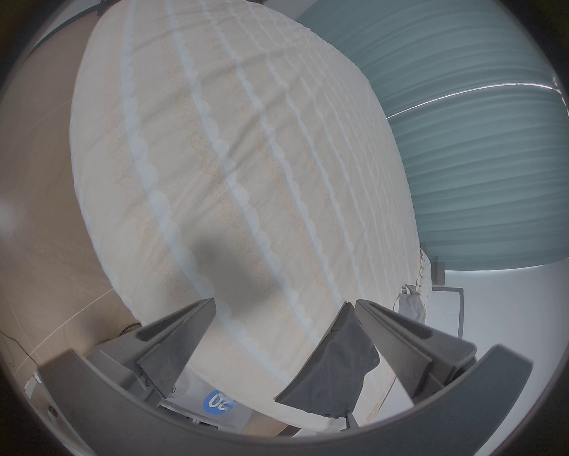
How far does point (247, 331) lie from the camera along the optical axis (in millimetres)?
145

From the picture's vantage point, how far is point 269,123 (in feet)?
0.601

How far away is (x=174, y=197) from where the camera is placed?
4.55 inches

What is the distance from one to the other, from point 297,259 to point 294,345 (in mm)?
123

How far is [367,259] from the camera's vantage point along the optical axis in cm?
32.5

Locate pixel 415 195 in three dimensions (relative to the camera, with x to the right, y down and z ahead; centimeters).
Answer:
(128.8, -32.1, 120.6)

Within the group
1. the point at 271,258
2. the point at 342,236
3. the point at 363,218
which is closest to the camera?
the point at 271,258

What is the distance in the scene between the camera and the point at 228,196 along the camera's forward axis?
0.482 feet

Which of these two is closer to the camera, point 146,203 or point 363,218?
point 146,203

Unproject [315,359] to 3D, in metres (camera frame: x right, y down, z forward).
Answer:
(0.049, 0.204, 0.193)

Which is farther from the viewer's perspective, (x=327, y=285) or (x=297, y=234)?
(x=327, y=285)

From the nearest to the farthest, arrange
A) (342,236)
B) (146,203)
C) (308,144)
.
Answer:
(146,203), (308,144), (342,236)

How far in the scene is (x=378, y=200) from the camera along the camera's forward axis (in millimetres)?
404

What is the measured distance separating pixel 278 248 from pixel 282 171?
9.6 centimetres

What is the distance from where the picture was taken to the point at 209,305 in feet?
0.272

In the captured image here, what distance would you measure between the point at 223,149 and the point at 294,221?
0.388 feet

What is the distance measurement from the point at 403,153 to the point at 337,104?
51.67 inches

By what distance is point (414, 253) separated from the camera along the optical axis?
33.17 inches

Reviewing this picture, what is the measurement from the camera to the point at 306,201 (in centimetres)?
21.3

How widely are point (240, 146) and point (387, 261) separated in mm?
507

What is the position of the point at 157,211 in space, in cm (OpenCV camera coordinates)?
(-10.6, -1.4, 10.7)

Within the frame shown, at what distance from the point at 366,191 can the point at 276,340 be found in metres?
0.364

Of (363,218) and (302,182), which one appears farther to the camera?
(363,218)
